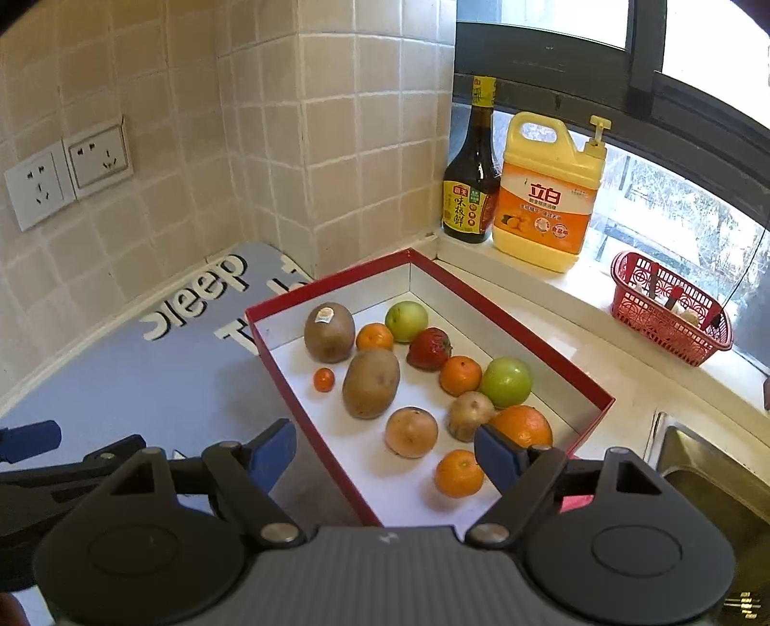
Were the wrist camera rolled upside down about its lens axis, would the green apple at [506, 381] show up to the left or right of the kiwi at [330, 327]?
Left.
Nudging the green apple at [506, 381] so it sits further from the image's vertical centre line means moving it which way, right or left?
Right.
